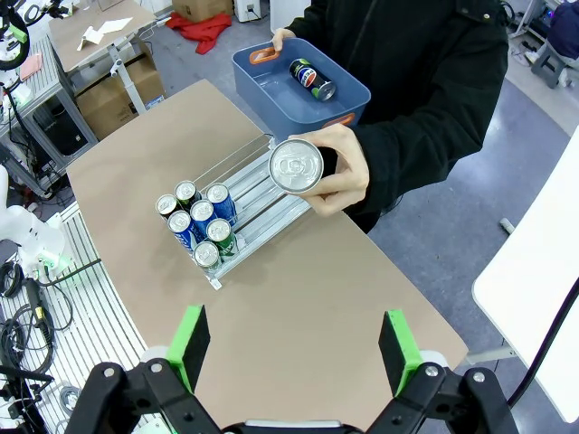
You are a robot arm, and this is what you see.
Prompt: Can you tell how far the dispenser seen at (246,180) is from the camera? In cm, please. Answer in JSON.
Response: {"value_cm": 87.3}

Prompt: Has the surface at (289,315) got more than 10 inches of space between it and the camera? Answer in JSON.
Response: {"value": true}

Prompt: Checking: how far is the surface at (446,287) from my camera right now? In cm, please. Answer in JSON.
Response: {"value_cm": 164.8}

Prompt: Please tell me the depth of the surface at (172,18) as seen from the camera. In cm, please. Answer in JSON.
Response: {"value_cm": 276.6}

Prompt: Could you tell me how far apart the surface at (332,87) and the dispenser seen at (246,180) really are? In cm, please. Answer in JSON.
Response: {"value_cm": 34.4}

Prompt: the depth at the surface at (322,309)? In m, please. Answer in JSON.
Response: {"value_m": 0.727}

